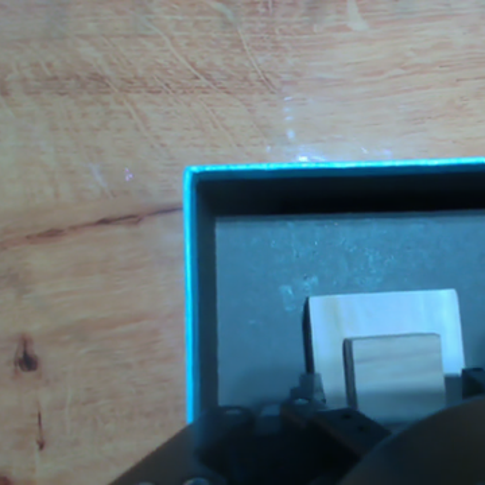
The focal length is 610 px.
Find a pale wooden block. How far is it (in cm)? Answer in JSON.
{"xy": [394, 364], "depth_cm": 23.1}
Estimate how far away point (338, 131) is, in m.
0.310
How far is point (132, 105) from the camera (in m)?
0.313
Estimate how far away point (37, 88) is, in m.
0.315
